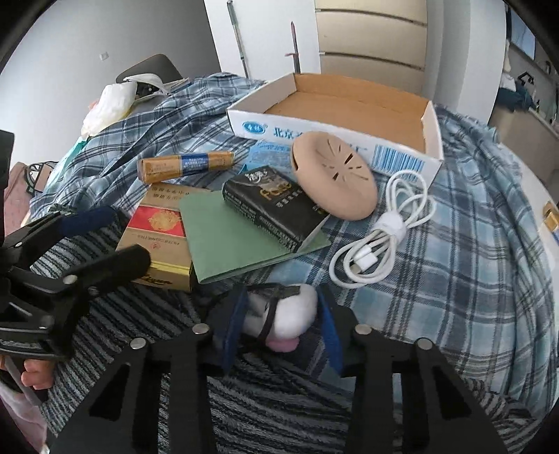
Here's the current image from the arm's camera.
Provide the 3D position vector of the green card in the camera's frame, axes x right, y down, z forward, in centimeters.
[-2.5, 0.5, 13.4]
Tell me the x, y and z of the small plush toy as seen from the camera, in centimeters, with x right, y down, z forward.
[0.4, 4.1, 9.8]
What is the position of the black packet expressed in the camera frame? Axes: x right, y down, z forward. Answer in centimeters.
[-0.3, -1.6, 12.9]
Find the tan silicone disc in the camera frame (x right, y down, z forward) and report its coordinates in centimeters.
[4.1, -4.2, 14.7]
